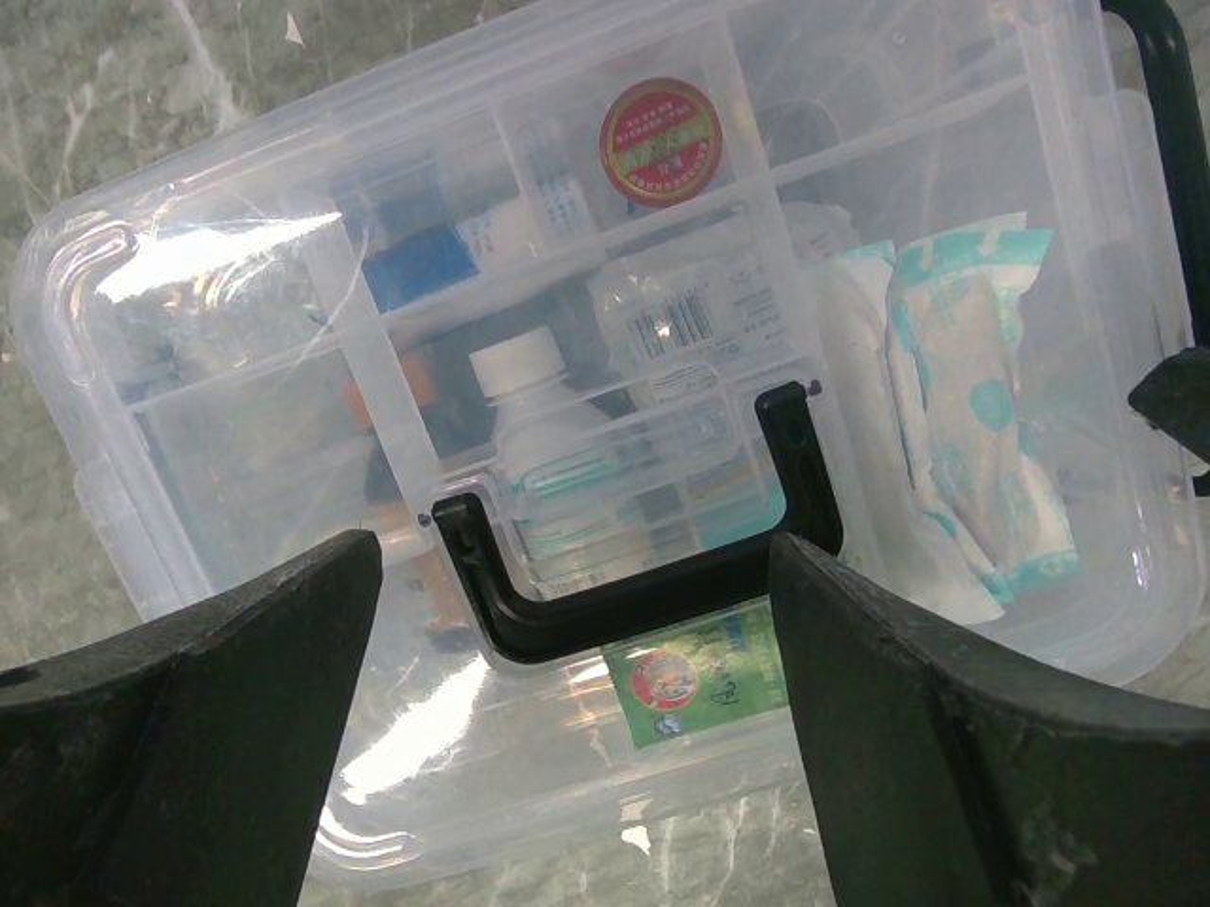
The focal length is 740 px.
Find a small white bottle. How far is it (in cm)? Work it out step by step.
Position in the image: (581, 548)
Edges: (517, 337), (599, 582)
Apparent span = √((599 - 517)² + (582 - 337)²) = 258 px
Real span ≈ 5.3 cm
Depth = focal length · real span / apparent span = 740 · 5.3 / 258 = 15.2 cm
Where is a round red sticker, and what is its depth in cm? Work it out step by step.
Position in the image: (662, 133)
Edges: (616, 187), (706, 98)
Apparent span = √((706 - 616)² + (187 - 98)²) = 127 px
Real span ≈ 2.4 cm
Depth = focal length · real span / apparent span = 740 · 2.4 / 127 = 14.0 cm
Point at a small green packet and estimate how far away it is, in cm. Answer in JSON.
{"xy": [708, 675], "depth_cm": 16.5}
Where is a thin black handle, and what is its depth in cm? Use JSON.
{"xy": [532, 632], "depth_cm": 15.6}
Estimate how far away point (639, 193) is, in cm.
14.4
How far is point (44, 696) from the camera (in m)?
0.067
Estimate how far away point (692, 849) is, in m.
0.320
